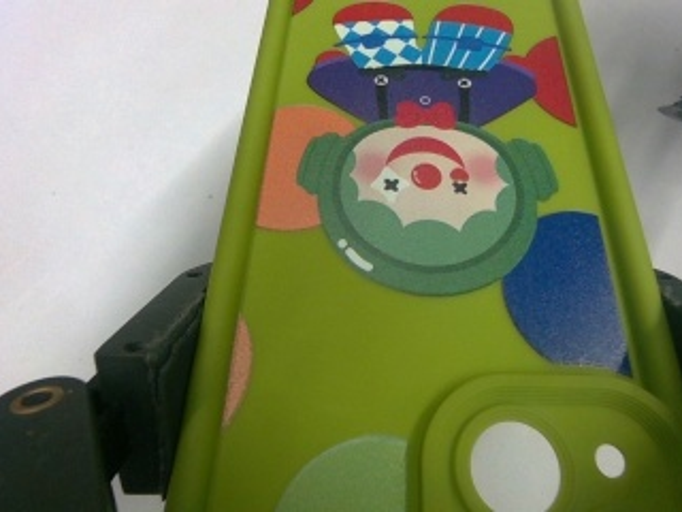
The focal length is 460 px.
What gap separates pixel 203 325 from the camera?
74 millimetres

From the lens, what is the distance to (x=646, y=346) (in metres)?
0.065

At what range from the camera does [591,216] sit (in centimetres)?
7.4

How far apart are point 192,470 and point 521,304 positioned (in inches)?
2.09

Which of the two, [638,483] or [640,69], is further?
[640,69]

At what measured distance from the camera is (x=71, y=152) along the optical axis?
19.6 cm

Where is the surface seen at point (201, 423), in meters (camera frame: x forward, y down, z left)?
(0.067, 0.024, 0.020)

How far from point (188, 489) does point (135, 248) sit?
0.131 meters

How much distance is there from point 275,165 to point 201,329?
0.031m

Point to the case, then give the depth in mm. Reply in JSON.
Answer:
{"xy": [429, 289], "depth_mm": 72}

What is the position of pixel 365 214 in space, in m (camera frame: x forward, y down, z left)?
(0.078, -0.007, -0.004)

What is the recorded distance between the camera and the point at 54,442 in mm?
54

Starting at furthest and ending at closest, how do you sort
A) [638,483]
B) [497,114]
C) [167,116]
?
[167,116] > [497,114] > [638,483]

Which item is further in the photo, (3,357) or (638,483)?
(3,357)

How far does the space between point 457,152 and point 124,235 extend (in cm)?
14.2

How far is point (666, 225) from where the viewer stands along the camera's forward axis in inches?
6.98

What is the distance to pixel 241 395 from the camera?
0.069 m

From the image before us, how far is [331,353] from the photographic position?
2.75 inches
